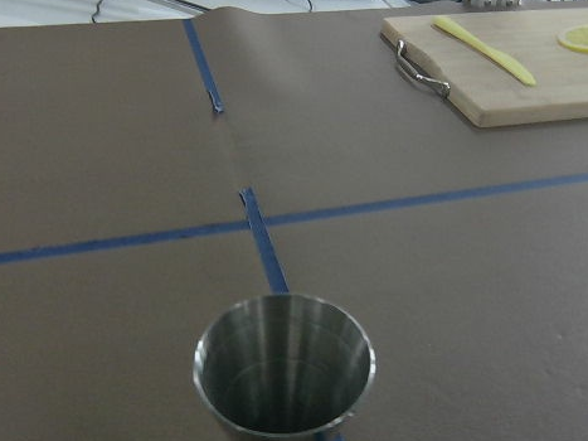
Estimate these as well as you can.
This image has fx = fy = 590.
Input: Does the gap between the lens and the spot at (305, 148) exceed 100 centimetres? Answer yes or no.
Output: No.
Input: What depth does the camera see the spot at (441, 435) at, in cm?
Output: ~26.7 centimetres.
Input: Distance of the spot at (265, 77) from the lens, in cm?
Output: ~56.5 centimetres.
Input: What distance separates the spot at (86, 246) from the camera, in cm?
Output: ~36.3 centimetres.
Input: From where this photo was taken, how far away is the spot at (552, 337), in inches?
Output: ~12.4 inches.
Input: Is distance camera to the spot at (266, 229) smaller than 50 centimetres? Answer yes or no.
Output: Yes.
